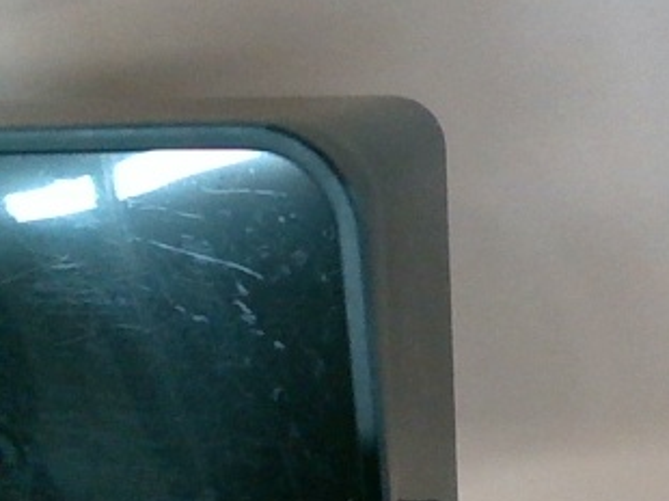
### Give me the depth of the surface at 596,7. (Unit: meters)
Roughly 0.346 meters from the viewpoint.

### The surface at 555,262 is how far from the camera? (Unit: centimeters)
About 39.3 centimeters from the camera.

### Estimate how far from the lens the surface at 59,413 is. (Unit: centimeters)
Roughly 27.1 centimeters.

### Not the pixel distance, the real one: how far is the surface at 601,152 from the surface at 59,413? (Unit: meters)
Looks like 0.247 meters.

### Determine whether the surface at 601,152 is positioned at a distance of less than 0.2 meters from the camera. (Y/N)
N

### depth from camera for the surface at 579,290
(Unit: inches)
Its depth is about 15.6 inches.

